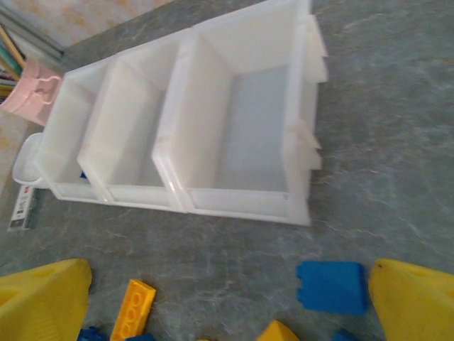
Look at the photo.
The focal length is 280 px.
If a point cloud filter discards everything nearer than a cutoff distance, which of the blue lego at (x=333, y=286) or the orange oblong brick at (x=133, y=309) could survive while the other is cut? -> the orange oblong brick
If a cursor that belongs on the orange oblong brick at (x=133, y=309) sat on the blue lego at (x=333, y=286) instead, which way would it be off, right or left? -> right
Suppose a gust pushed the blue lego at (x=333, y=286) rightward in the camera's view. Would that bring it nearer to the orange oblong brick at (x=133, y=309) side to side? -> no
